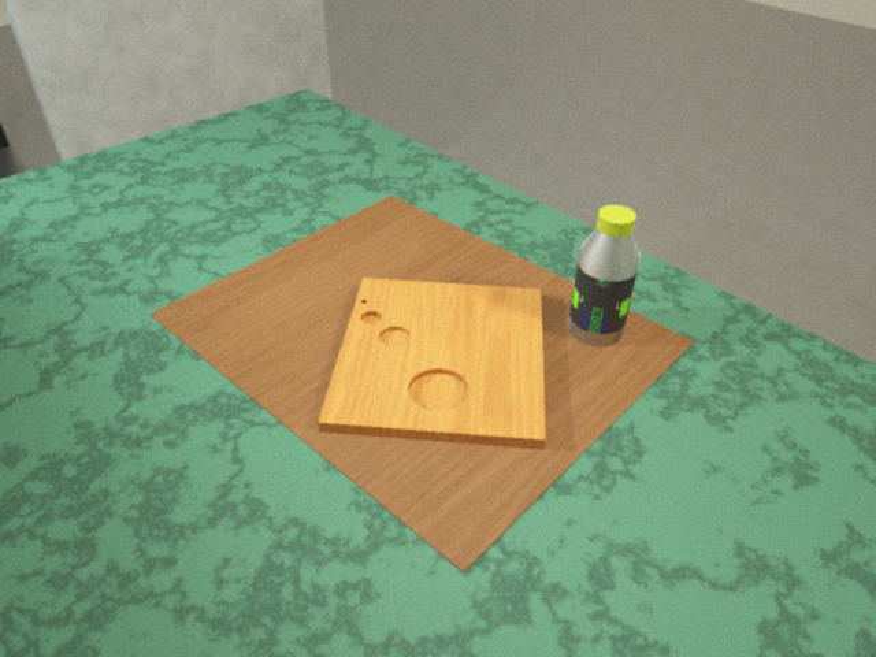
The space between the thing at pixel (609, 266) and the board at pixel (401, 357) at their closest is 1.0 inches.
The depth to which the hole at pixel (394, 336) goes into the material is 0.2 inches.
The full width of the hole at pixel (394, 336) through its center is 1.1 inches.
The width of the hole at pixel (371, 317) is 0.8 inches.
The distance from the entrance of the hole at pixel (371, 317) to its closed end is 0.2 inches.
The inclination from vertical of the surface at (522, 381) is 90°.
